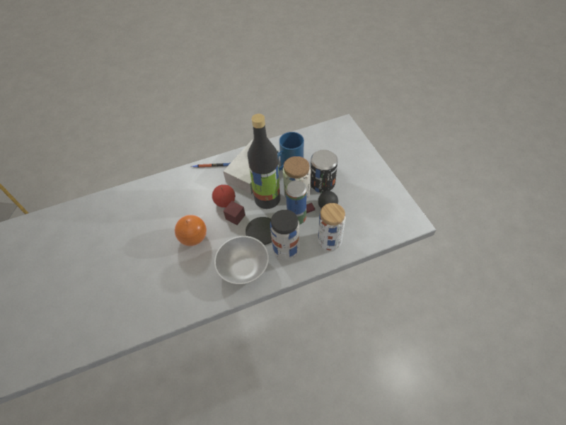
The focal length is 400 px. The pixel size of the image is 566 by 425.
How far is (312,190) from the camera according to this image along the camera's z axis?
1171 millimetres

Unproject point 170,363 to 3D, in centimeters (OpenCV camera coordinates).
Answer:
(-47.8, 64.0, 170.9)

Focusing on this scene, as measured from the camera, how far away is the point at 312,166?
43.07 inches

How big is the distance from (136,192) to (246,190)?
0.331 metres

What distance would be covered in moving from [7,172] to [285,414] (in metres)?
2.110

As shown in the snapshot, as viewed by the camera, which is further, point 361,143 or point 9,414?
point 9,414

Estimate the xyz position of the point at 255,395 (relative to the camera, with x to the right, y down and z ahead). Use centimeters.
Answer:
(-11.3, 73.9, 162.2)

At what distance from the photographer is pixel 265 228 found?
43.11 inches

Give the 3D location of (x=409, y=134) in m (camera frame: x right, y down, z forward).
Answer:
(0.767, -0.471, 2.439)

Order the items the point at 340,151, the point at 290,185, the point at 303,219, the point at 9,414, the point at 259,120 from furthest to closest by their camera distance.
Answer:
the point at 9,414 → the point at 340,151 → the point at 303,219 → the point at 290,185 → the point at 259,120

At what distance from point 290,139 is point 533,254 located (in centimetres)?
147.0

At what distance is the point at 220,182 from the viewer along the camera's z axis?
1.202 m

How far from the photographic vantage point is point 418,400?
1.587 metres

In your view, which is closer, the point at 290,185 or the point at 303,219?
the point at 290,185

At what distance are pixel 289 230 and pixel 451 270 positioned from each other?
4.187 feet

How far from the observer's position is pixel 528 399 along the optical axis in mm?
1575

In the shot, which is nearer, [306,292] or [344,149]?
[344,149]

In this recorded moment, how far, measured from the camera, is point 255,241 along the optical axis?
3.399 ft

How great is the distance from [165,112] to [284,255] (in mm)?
1965

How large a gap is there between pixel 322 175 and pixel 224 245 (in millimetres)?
324

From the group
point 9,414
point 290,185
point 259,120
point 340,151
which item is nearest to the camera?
point 259,120

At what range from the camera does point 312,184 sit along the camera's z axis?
3.780 ft

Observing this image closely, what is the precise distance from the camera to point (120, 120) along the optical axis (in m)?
2.618
